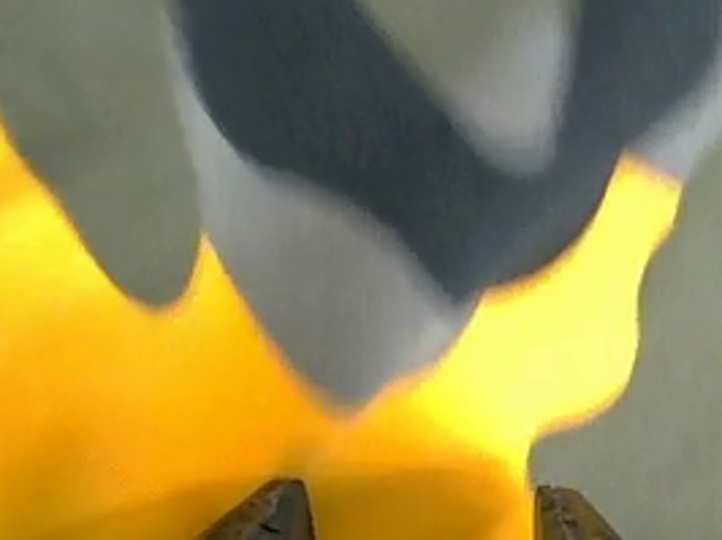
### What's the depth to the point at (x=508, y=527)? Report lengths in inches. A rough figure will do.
6 in

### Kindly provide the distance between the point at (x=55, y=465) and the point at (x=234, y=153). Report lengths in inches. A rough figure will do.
2 in

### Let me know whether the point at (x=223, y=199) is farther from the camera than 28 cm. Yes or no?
No

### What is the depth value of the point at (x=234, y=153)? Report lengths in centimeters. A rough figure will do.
14 cm

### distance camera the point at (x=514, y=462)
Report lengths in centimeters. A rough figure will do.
16 cm

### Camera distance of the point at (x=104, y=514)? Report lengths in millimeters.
140 mm

